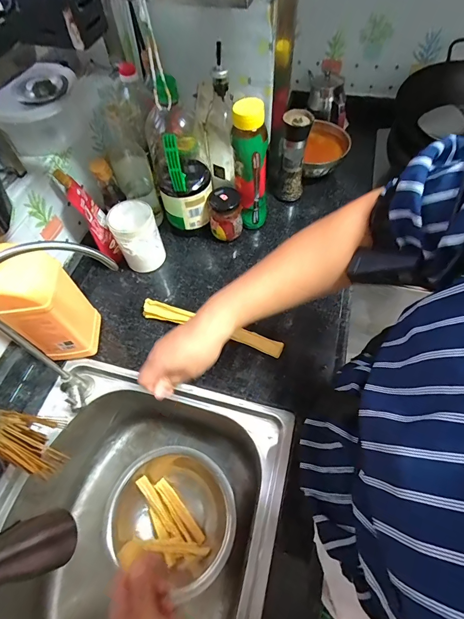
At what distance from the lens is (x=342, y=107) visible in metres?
0.80

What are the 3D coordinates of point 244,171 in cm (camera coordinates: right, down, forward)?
(2.4, -26.2, 62.6)

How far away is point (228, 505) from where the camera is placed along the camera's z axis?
59.2cm

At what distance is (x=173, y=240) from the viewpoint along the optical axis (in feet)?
2.39

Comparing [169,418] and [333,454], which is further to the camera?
[169,418]

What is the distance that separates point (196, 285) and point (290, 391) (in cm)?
27.5

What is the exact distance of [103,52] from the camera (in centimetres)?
69.7

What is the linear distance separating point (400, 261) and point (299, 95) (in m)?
0.89

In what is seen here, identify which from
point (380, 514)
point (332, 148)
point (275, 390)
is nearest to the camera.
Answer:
point (380, 514)

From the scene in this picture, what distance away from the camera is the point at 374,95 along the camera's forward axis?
93.5 cm

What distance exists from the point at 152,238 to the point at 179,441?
0.41 meters

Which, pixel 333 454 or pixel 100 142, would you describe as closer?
pixel 333 454

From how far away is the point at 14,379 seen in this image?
55.7 centimetres

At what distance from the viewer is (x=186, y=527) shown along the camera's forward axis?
1.996 feet

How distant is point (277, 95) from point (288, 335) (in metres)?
0.47

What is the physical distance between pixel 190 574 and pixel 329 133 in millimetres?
990

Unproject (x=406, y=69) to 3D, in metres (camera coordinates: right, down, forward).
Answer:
(0.446, -0.613, 0.843)

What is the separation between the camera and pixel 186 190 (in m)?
0.64

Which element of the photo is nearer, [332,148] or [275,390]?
[275,390]

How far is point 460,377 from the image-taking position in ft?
0.70

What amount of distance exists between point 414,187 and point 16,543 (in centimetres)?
44.2

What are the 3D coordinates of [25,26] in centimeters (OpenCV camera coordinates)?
(-19.2, -26.3, 30.7)

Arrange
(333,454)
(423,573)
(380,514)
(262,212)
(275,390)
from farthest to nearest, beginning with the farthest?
(262,212) → (275,390) → (333,454) → (380,514) → (423,573)
